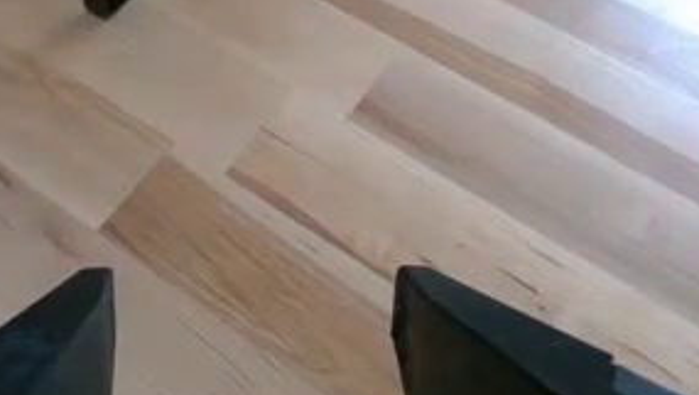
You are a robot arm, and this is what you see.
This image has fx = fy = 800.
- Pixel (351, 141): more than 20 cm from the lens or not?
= Yes.
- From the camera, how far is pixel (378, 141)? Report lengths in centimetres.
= 29.6
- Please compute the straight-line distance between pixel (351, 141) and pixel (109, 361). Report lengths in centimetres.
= 20.7
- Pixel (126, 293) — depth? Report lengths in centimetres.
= 25.1
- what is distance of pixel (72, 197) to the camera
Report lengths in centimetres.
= 26.4
